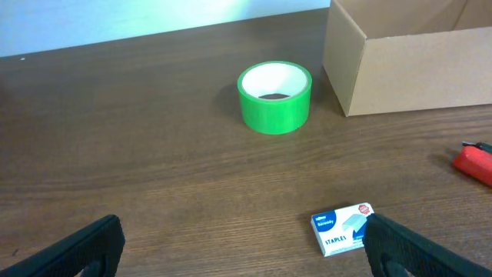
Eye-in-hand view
Q1. Let me know the depth of the green tape roll. (Unit: meters) Roughly is fine. Reply in plain English.
A1. 0.35 m from the camera.

Q2. Is the pointing axis of your fingers within 0.02 m of the green tape roll?
A2. No.

